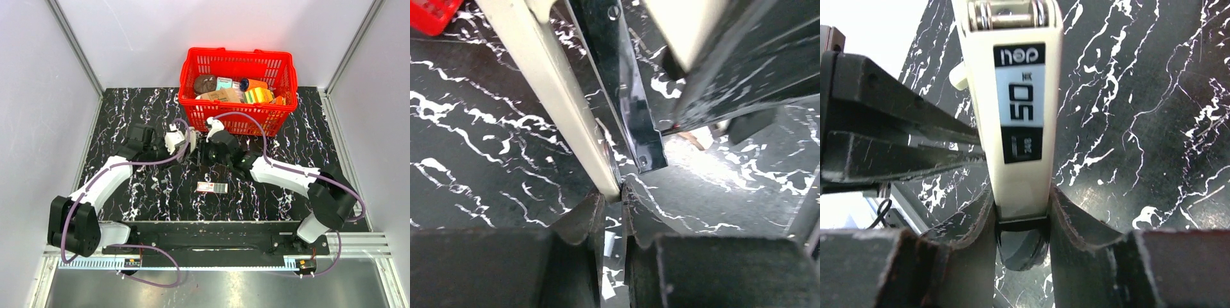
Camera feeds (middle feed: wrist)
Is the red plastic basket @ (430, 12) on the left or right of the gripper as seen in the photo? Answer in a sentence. With respect to the fingers, the red plastic basket @ (430, 12) is located on the left.
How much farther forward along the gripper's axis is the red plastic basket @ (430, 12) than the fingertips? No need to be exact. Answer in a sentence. The forward offset of the red plastic basket @ (430, 12) from the gripper's fingertips along the approach axis is 16 centimeters.
